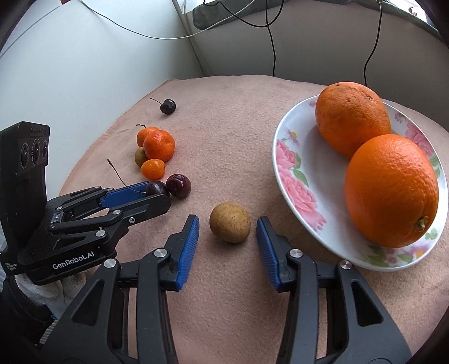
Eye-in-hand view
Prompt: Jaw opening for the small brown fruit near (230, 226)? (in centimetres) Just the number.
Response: 3.0

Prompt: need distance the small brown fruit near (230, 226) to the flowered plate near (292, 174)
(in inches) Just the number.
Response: 2.2

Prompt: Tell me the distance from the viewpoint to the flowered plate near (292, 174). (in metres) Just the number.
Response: 0.116

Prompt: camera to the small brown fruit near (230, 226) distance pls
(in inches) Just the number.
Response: 4.3

